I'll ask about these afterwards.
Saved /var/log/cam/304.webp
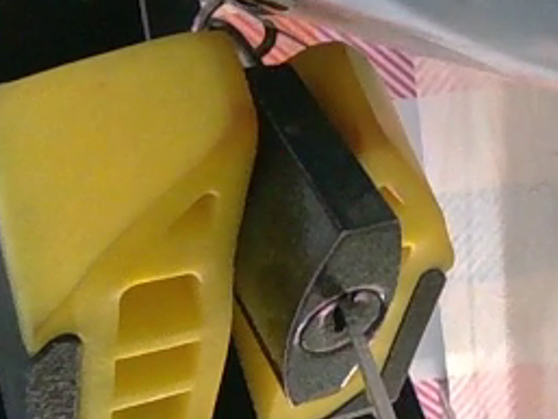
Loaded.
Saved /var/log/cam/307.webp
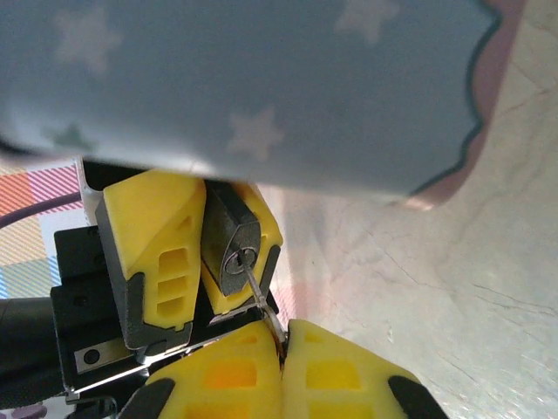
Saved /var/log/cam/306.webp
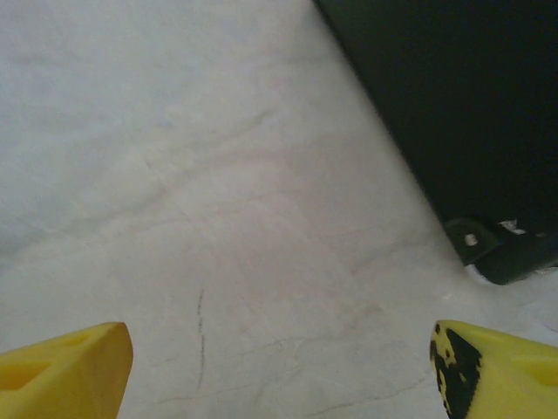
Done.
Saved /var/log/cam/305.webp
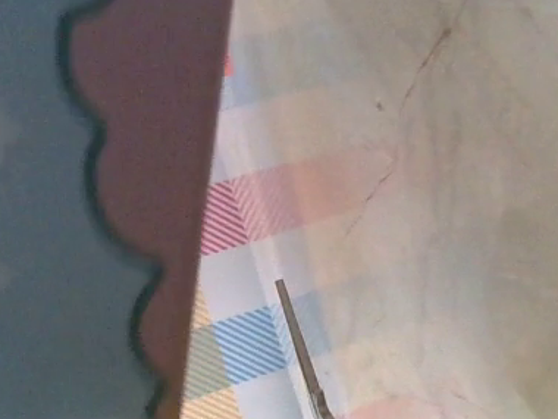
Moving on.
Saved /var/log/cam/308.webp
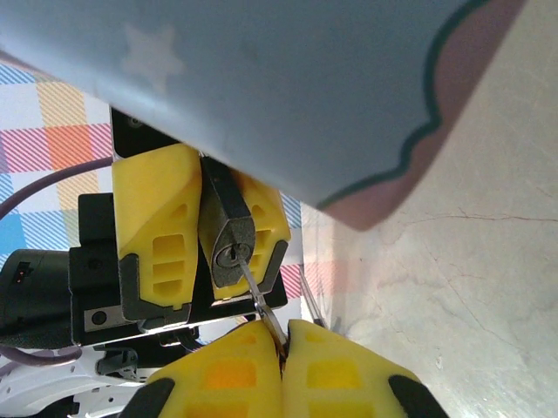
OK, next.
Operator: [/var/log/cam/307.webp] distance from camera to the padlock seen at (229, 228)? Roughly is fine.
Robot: 0.10 m
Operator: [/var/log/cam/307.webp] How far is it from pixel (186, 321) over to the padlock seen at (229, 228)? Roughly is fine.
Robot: 0.05 m
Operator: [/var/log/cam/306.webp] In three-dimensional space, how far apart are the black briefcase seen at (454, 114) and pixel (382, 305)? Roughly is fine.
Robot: 0.10 m
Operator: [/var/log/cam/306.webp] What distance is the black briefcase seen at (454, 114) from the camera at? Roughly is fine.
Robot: 0.17 m
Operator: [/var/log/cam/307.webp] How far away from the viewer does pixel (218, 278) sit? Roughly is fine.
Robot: 0.11 m
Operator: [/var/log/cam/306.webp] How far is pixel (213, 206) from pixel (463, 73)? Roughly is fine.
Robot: 0.14 m
